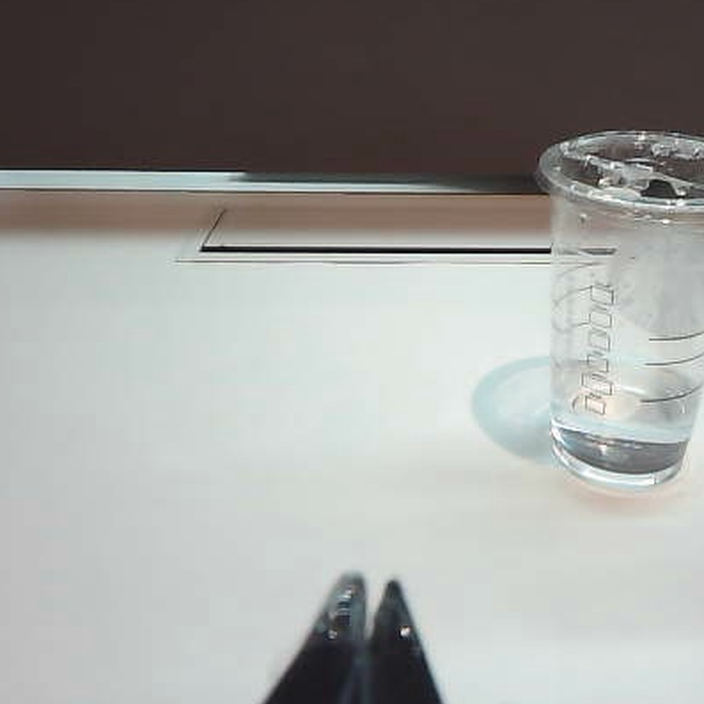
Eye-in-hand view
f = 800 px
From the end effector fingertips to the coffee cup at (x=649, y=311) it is 10.0 in.
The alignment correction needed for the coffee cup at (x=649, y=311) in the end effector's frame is 3.5 in to the right and 3.5 in down.
